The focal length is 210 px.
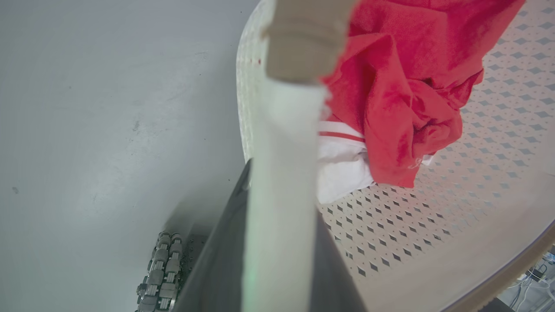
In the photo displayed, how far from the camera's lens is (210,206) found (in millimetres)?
478

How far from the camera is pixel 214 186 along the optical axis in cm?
46.3

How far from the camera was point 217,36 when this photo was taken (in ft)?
1.157

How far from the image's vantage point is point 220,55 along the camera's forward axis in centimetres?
36.4
